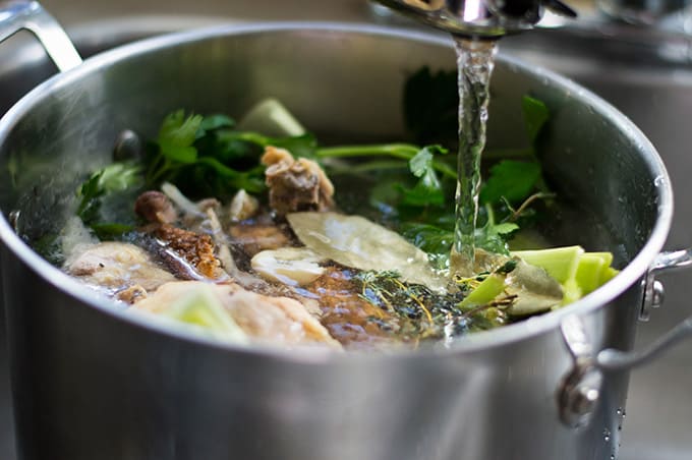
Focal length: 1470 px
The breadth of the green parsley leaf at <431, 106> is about 4 centimeters.
